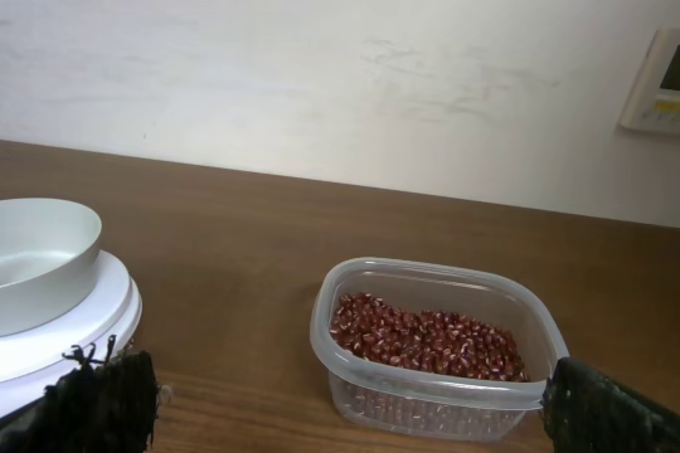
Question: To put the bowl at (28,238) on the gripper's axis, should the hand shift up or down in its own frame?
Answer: Shift down.

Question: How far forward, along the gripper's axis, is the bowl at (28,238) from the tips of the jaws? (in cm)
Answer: 21.5 centimetres ahead.

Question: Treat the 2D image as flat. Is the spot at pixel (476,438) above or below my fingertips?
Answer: In the 2D image, the spot at pixel (476,438) is below the fingertips.

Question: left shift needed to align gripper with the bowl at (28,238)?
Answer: Yep

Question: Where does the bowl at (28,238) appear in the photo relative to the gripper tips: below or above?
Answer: In the photo, the bowl at (28,238) is above the gripper tips.

